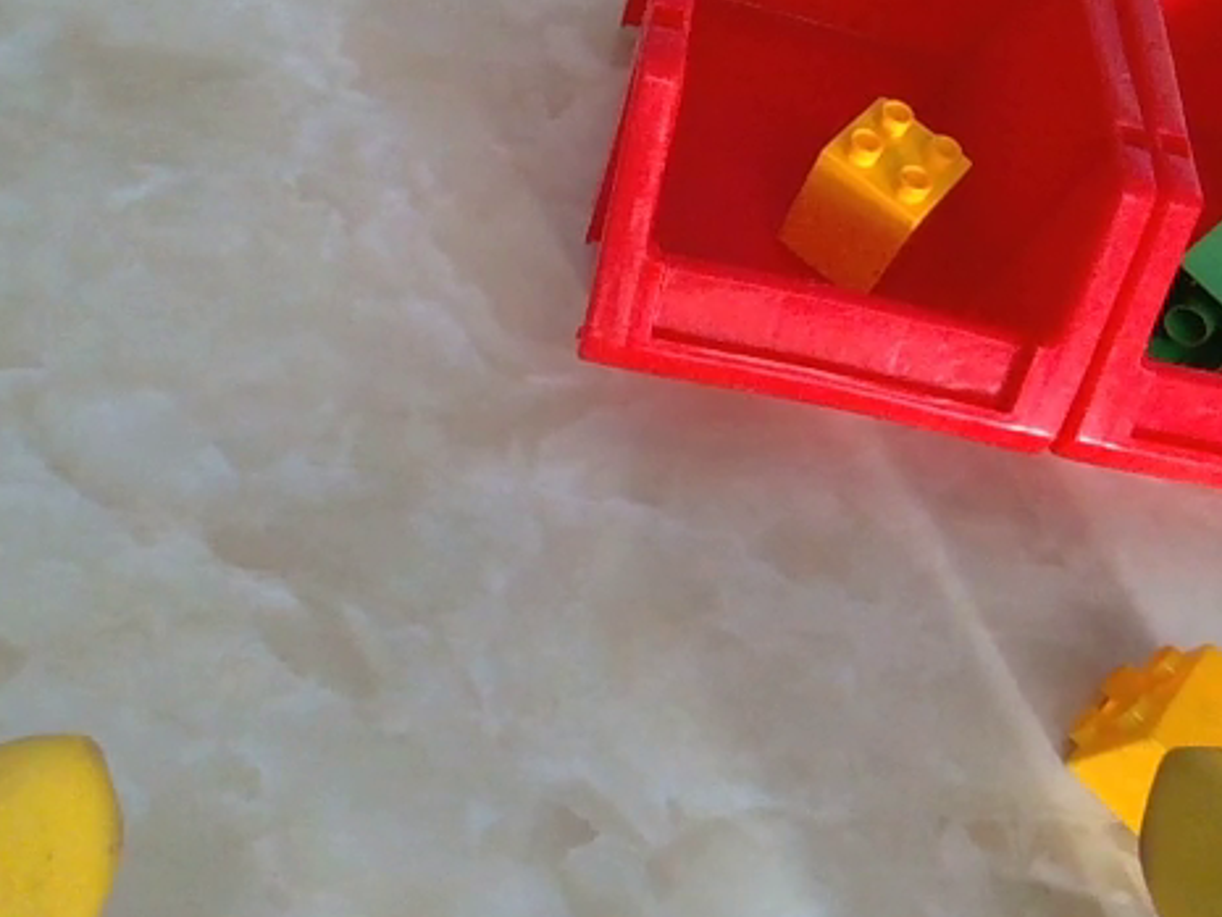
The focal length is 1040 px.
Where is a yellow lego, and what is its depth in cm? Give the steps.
Position in the image: (886, 172)
Endpoints: (810, 266), (922, 127)
Size in pixels = sqrt((922 - 810)^2 + (266 - 127)^2) = 179 px
Actual size: about 4.8 cm
Distance = focal length * actual size / size in pixels = 1040 * 4.8 / 179 = 27.9 cm
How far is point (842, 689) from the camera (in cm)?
24.3
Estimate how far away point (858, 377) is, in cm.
24.7
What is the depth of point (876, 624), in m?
0.253
